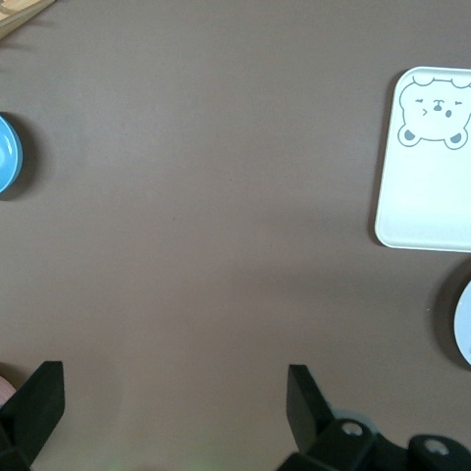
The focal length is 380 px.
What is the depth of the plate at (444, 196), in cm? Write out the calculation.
Real span ≈ 26.8 cm
Opposite edges: (442, 249), (453, 69)
Span in pixels = sqrt((453 - 442)^2 + (249 - 69)^2) = 180 px
Distance = focal length * real span / span in pixels = 380 * 26.8 / 180 = 56.6 cm
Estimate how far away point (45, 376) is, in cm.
13.5
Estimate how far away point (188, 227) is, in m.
0.601
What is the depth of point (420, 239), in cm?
59.5
